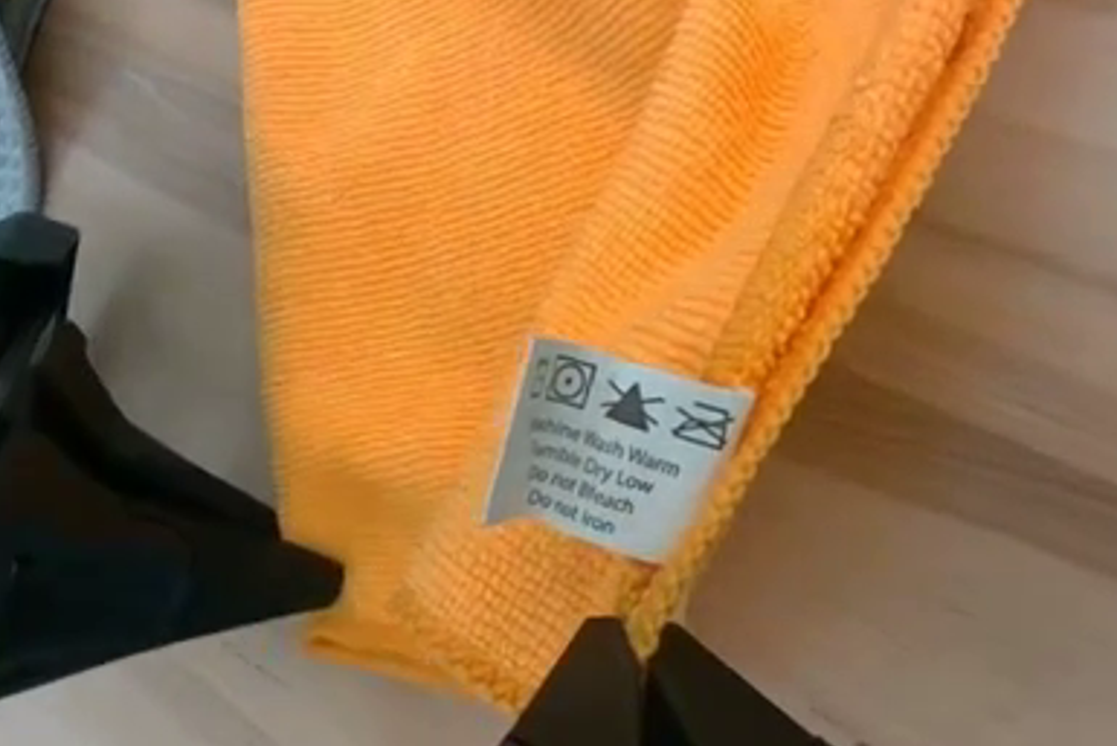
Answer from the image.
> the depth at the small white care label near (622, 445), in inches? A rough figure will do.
5 in
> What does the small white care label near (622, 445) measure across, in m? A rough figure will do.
0.03 m
